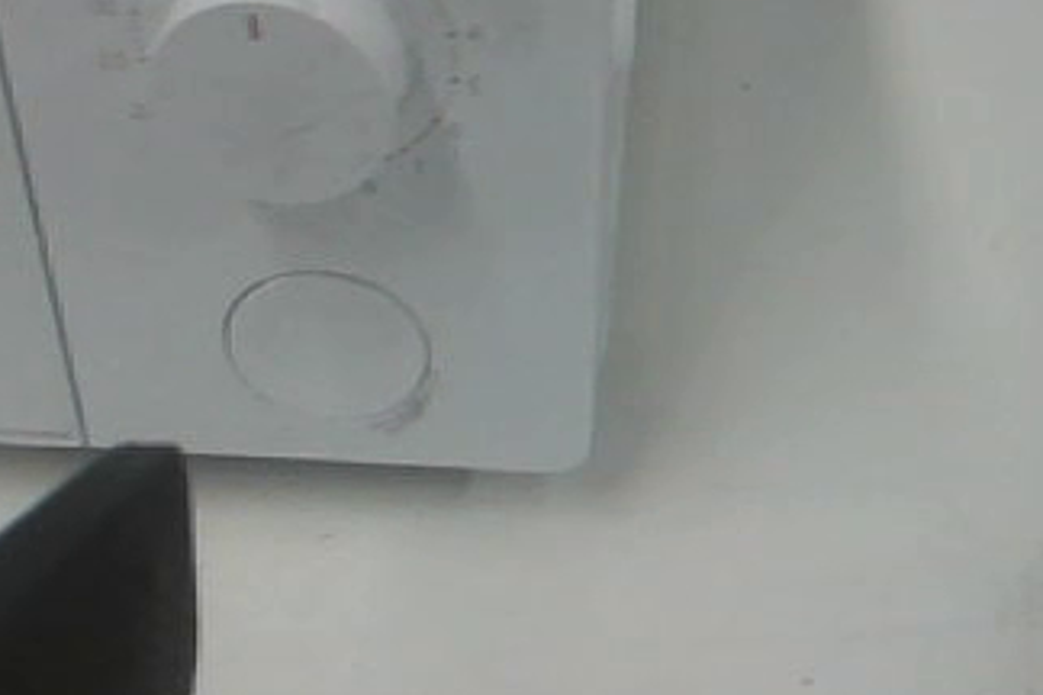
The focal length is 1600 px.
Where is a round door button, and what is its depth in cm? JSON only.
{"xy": [329, 342], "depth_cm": 28.0}
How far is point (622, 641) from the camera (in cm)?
29.0
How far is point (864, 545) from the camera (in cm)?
31.3
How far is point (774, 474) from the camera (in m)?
0.33
